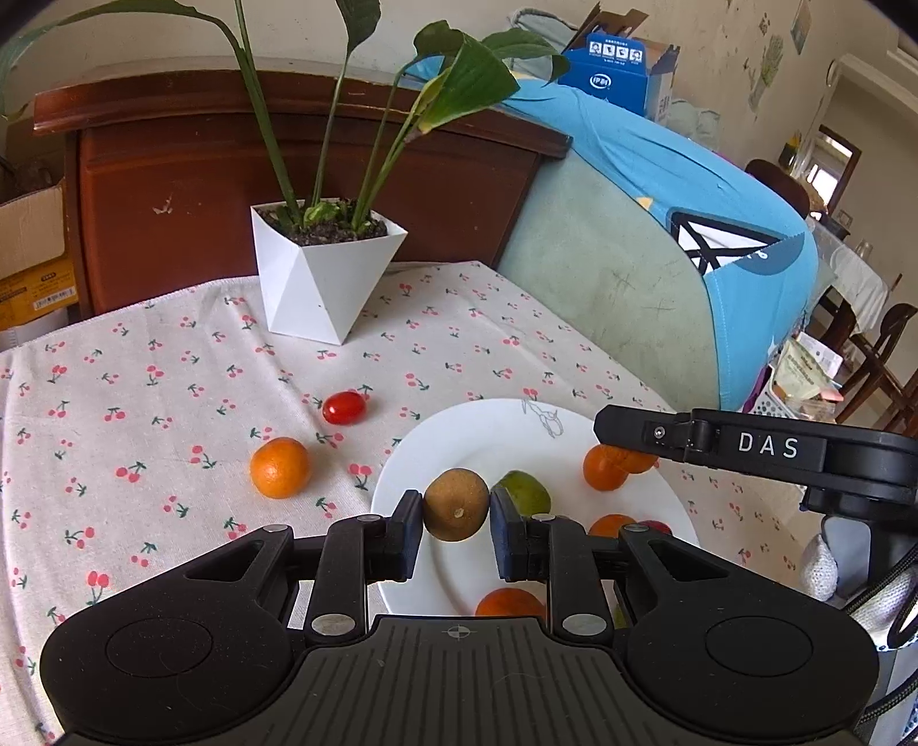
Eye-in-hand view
Does the cherry tomato located at column 344, row 407 measure less than 0.55 inches from side to side?
Answer: no
Where along the depth axis is the table located at column 172, row 368, counting from the camera?
Answer: 9.2 inches
How far off is the cherry tomato located at column 344, row 407 from whoever took this picture?
Answer: 9.5 inches
Kindly provide the distance between the white plate located at column 459, row 436 and the brown fruit located at column 456, row 502.
Answer: 4.4 inches
